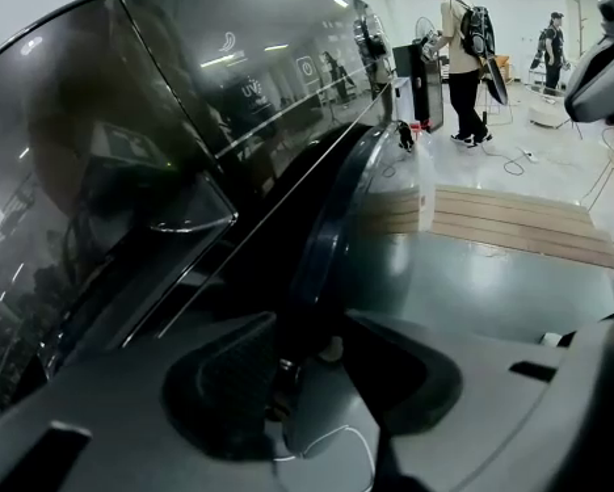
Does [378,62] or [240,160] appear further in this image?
[378,62]

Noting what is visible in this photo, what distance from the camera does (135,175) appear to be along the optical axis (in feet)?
0.188

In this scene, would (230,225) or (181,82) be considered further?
(230,225)

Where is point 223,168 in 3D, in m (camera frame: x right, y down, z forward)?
(-0.040, -0.036, 0.085)

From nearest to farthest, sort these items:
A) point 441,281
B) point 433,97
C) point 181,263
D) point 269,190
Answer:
point 181,263, point 269,190, point 441,281, point 433,97

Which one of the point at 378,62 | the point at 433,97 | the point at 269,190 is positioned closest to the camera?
the point at 269,190

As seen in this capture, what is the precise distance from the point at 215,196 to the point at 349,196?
7.1cm

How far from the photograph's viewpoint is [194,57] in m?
0.054

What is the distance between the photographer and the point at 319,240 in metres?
0.109

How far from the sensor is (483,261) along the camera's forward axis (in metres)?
0.785

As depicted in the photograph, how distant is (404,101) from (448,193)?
2.301 feet

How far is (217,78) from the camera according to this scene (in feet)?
0.214

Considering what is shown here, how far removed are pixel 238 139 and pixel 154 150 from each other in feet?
0.130

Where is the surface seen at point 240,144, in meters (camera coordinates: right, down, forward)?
(-0.033, -0.049, 0.087)

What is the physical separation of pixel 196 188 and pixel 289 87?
0.271ft

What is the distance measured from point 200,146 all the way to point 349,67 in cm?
16.3

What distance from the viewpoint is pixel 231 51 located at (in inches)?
2.52

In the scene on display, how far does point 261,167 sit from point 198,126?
1.55 inches

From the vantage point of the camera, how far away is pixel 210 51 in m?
0.058

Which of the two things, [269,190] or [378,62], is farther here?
[378,62]

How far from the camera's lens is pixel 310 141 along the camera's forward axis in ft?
0.408

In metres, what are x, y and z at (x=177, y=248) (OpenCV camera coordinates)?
(-0.057, 0.002, 0.079)

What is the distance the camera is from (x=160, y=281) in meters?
0.076
